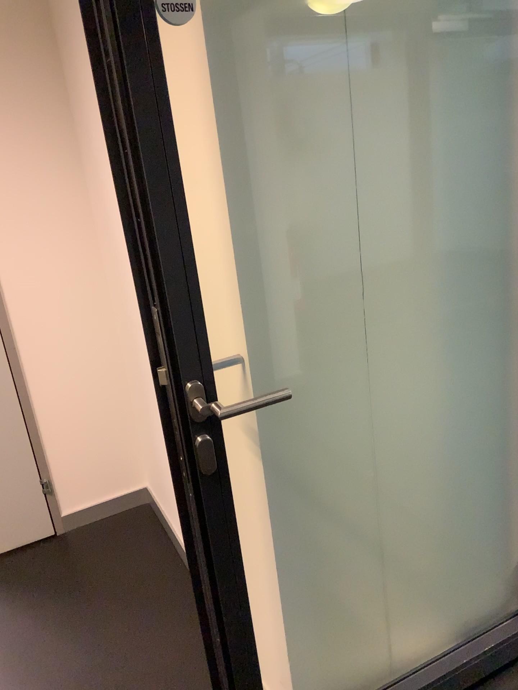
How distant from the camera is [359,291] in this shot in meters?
1.20

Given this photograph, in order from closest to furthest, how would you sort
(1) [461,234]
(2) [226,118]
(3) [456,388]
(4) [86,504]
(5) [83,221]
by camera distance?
1. (2) [226,118]
2. (1) [461,234]
3. (3) [456,388]
4. (5) [83,221]
5. (4) [86,504]

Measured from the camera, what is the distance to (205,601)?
3.62ft

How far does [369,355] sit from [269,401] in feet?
1.35

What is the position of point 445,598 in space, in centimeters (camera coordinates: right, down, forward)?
(50, 70, 154)

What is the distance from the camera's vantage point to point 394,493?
137 centimetres

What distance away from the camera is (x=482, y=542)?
5.11 feet

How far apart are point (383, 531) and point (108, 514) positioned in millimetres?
1559

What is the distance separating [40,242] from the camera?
7.25ft

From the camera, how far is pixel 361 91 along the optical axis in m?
1.10

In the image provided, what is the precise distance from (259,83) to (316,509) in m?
0.87

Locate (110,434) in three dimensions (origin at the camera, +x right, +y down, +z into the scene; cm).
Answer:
(-65, 42, 252)

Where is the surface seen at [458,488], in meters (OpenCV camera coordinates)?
(0.51, 0.39, 1.47)

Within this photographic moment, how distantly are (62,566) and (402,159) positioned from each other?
199 centimetres

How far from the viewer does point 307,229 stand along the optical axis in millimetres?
1115

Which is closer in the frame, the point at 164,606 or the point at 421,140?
the point at 421,140

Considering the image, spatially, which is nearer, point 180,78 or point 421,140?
point 180,78

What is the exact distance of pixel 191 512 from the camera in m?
1.03

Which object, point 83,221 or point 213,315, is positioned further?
point 83,221

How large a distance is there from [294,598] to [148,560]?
108 cm

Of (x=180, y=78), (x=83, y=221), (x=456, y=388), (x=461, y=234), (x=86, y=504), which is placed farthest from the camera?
(x=86, y=504)

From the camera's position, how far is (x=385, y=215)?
3.89ft

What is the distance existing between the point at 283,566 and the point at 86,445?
1.45m
